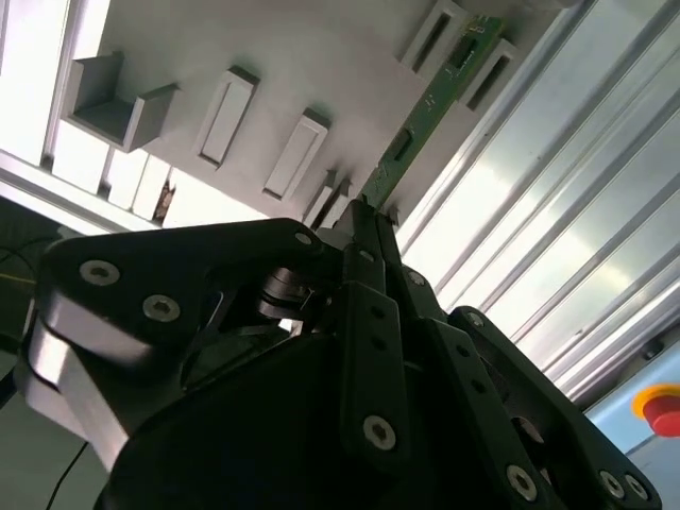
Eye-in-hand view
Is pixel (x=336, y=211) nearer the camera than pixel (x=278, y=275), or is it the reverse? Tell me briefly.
Looks like pixel (x=278, y=275).
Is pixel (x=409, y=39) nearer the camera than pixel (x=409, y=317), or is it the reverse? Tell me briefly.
Looks like pixel (x=409, y=317).
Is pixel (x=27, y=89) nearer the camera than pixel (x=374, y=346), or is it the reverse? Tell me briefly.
Looks like pixel (x=374, y=346).
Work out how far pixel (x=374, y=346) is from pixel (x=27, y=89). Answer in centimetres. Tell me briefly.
Best guess: 29.0 cm.
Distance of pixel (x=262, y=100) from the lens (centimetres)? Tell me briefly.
Approximately 24.3 cm.
